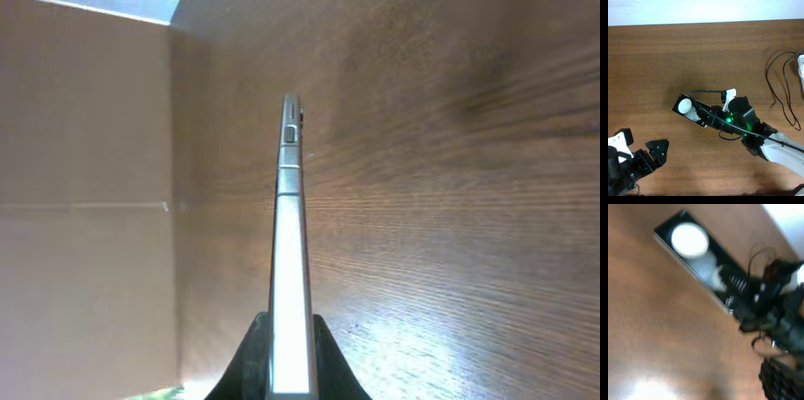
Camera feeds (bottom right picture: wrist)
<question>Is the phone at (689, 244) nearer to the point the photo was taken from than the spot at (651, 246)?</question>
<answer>Yes.</answer>
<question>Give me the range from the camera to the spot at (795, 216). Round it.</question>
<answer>About 77 cm.</answer>
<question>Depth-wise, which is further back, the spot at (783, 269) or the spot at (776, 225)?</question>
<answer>The spot at (776, 225).</answer>
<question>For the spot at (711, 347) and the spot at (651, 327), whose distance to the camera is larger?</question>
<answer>The spot at (711, 347).</answer>
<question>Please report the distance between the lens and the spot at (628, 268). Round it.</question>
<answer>About 29 cm.</answer>
